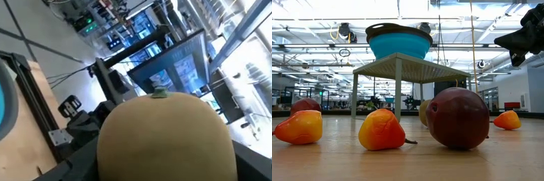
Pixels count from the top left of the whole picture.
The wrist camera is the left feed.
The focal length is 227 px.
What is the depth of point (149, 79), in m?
1.202
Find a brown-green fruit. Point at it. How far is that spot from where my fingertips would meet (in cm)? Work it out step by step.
Where the fingertips would meet: at (161, 140), depth ≈ 11.0 cm
Brown-green fruit: at (166, 150), depth ≈ 7.0 cm
Ahead = object depth − fingertip depth = 7.0 − 11.0 = -4.0 cm
Right of the fingertips ≈ -0.2 cm
Down from the fingertips ≈ -0.4 cm
Straight-line distance = √(ahead² + right² + down²) = √((-4.0)² + (-0.2)² + (-0.4)²) = 4.0 cm
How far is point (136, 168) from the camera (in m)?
0.071
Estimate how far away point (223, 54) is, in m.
4.751
